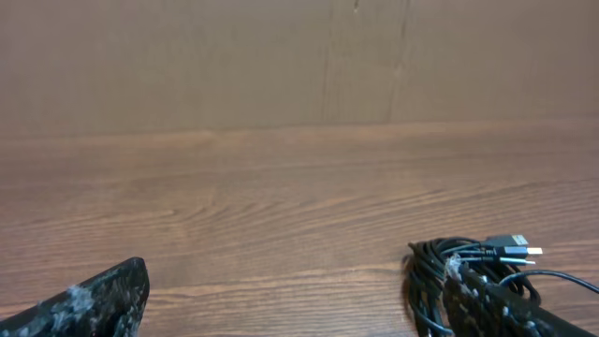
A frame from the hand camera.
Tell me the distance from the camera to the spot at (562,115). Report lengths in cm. 72.7 cm.
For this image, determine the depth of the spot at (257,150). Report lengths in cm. 53.7 cm.
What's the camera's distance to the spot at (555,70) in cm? 66.7 cm.
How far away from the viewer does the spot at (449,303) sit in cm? 9.3 cm.
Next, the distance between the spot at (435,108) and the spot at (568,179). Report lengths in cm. 27.7 cm.
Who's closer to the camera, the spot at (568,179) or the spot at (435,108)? The spot at (568,179).
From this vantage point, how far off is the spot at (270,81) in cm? 58.6 cm.
